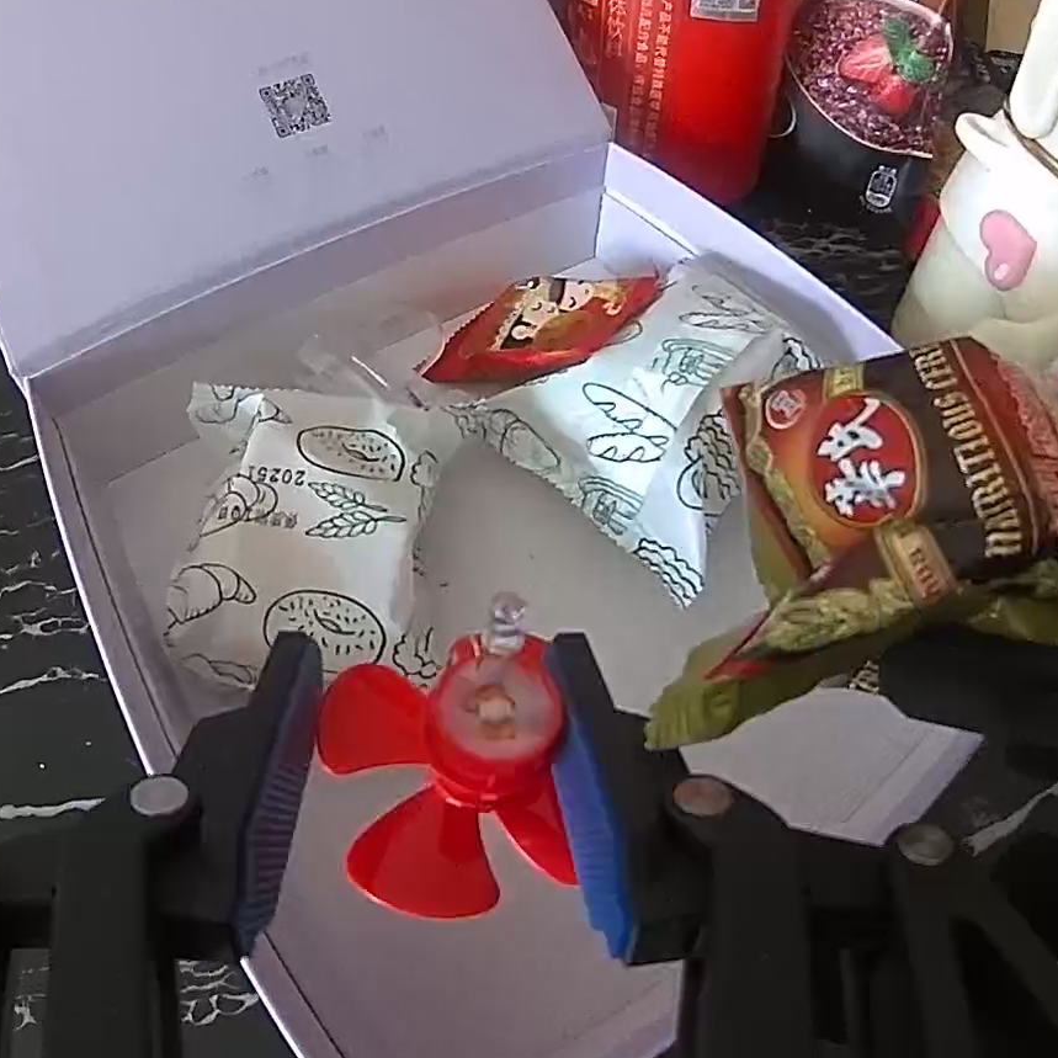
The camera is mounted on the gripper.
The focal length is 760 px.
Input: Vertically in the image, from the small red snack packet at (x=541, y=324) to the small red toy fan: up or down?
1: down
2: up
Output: 1
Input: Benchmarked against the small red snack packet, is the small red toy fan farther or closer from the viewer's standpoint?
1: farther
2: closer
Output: 2
